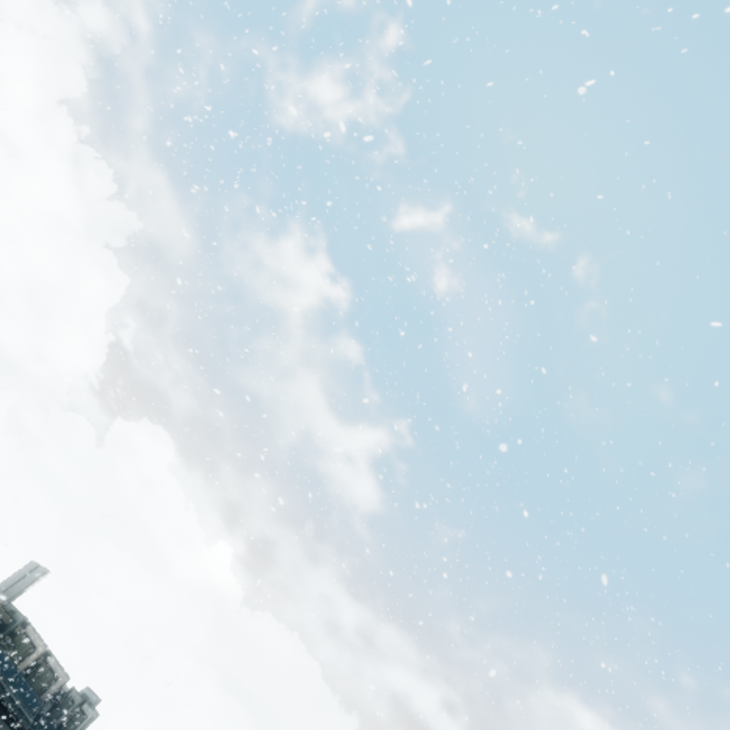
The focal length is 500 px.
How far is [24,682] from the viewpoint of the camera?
2186 cm

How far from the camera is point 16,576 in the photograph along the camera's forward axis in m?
28.8

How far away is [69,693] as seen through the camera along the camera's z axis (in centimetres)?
2583

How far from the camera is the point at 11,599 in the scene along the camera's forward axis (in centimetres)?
2622

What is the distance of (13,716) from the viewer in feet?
68.3

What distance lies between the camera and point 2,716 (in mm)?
21101

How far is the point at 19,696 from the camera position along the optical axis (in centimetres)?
2142
